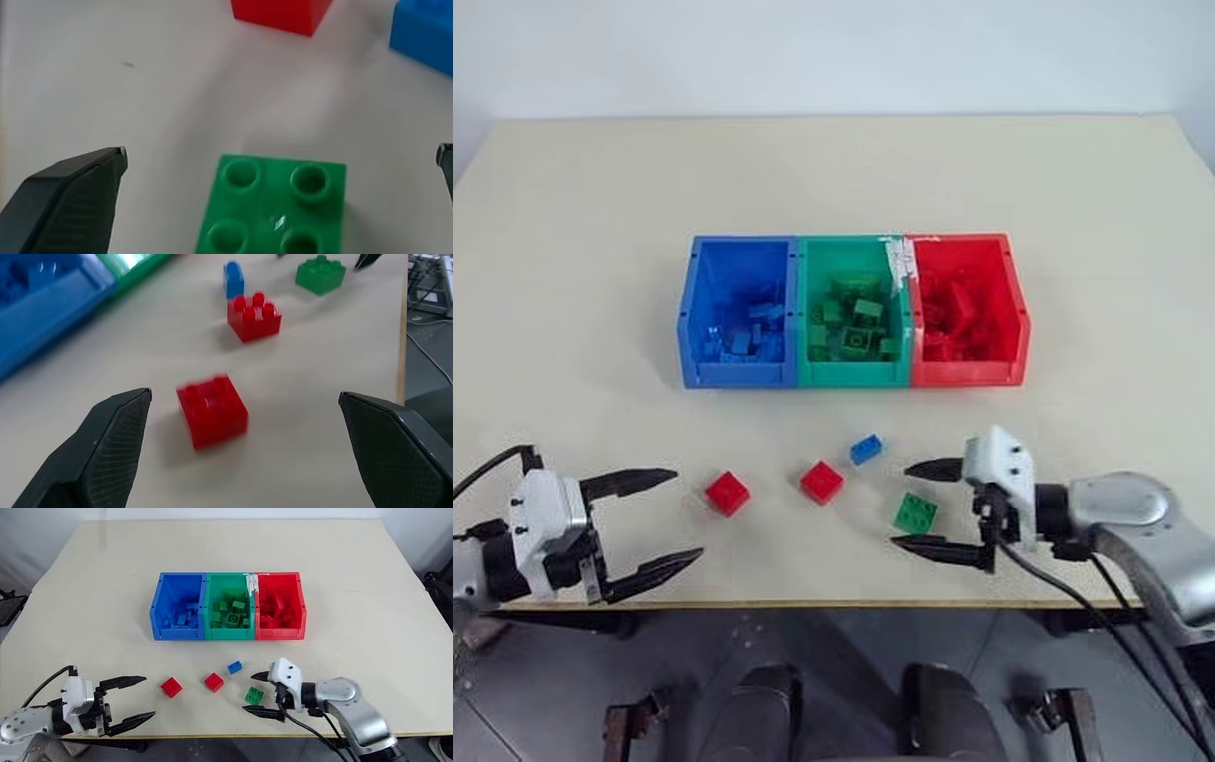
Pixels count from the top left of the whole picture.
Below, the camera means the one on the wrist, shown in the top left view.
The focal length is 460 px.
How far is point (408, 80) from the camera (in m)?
0.146
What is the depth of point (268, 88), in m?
0.152
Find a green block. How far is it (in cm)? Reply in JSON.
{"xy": [270, 232], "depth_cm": 10.0}
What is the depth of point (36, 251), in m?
0.061
